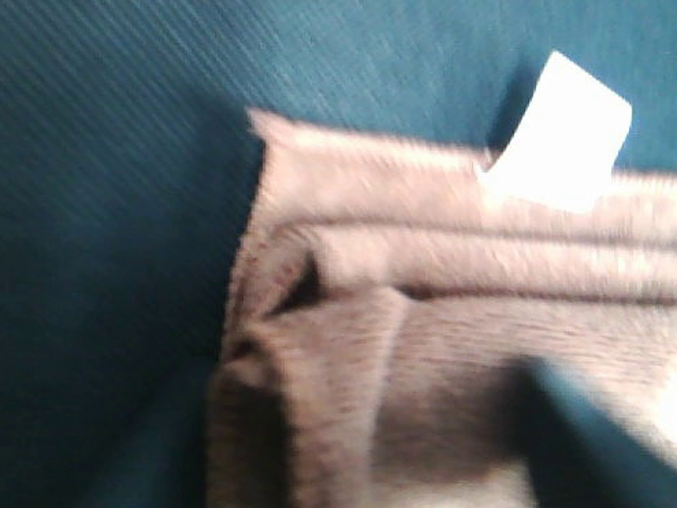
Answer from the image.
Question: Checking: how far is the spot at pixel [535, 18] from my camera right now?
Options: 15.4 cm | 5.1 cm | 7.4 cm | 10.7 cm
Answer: 15.4 cm

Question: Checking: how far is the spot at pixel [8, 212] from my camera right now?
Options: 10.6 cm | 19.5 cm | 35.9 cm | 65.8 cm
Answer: 10.6 cm

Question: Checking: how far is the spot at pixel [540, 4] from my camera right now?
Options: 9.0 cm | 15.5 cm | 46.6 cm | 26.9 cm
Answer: 15.5 cm

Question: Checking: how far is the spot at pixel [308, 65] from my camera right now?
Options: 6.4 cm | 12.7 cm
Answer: 12.7 cm

